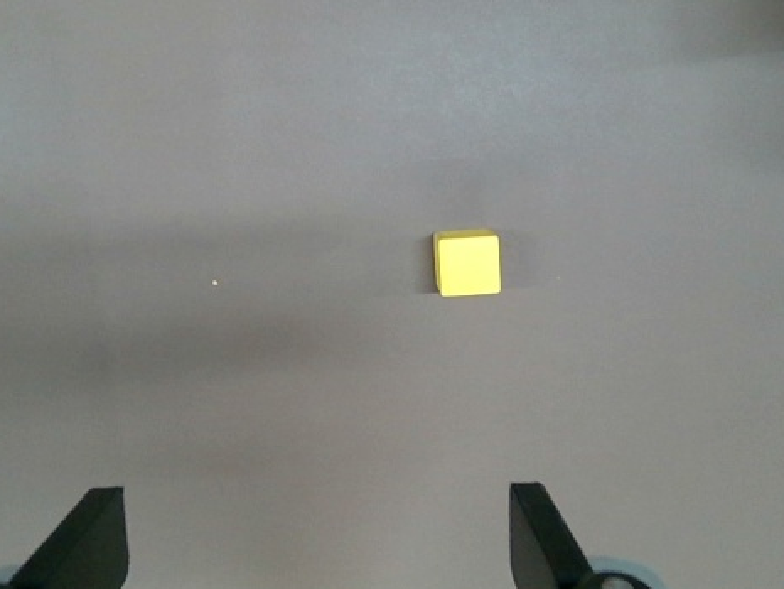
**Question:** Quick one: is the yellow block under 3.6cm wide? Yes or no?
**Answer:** no

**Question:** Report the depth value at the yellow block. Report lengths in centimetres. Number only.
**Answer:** 54.3

